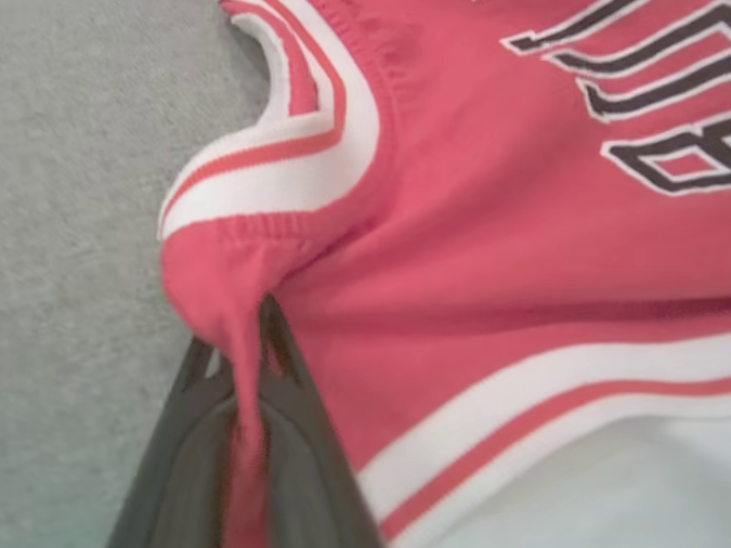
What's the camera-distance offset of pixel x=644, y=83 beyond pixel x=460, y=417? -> Around 5.5 cm
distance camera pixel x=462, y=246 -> Around 13.4 cm
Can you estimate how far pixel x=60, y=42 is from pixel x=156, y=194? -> Around 8.6 cm
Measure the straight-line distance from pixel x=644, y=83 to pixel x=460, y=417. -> Around 11.6 cm
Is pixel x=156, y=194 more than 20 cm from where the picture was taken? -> No
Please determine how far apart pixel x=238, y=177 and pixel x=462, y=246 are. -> Around 5.6 cm
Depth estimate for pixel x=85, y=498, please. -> Around 9.8 cm
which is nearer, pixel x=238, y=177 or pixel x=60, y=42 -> Pixel x=238, y=177
